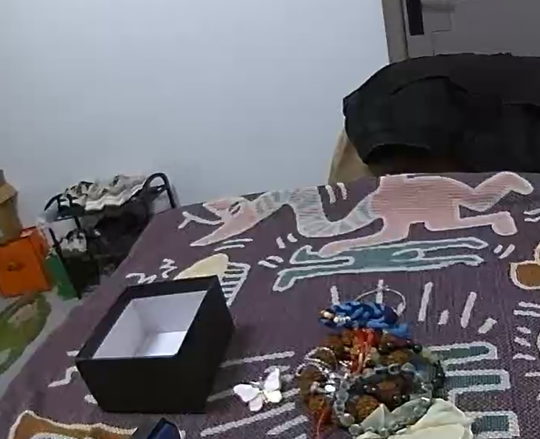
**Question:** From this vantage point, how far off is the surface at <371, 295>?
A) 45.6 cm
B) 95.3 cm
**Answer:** A) 45.6 cm

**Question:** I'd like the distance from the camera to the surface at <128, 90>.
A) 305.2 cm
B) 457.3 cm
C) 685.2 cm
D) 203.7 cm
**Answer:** D) 203.7 cm

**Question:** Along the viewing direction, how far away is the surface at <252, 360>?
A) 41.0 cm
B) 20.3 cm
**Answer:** A) 41.0 cm

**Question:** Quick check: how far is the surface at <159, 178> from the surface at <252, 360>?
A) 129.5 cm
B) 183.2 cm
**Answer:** B) 183.2 cm

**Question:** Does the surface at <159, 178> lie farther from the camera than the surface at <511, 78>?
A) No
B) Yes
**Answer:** B) Yes

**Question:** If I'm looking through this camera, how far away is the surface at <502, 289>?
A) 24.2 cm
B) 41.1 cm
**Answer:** B) 41.1 cm

